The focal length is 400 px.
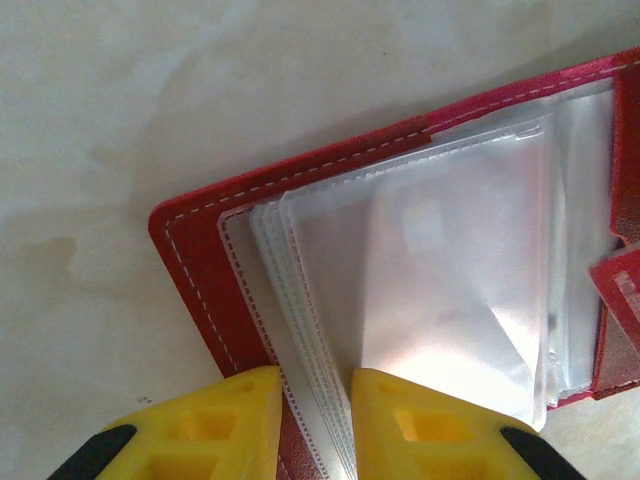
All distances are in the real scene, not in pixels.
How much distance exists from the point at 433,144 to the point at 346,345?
0.048m

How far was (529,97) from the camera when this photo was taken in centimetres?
8.1

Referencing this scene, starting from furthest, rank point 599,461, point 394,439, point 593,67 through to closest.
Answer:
point 599,461
point 593,67
point 394,439

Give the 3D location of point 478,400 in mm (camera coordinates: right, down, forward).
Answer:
(45, 43, 106)

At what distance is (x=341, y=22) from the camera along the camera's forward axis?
7.3 centimetres

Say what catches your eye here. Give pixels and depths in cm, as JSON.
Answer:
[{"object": "card holder", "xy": [201, 260], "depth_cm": 7.9}]

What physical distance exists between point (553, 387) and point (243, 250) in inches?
4.02

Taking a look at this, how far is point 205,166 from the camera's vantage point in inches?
3.02

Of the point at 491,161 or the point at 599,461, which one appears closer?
the point at 491,161

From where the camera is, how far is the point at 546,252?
3.68 inches

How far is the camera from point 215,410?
71mm

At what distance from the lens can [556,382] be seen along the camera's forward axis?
11.6 cm

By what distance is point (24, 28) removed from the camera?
0.205ft

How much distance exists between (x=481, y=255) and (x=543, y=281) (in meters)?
0.021

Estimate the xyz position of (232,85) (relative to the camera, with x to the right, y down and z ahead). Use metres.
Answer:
(-0.015, -0.029, 0.072)

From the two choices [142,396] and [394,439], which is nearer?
[394,439]

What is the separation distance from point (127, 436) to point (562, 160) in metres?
0.100

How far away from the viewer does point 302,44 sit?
0.238 ft
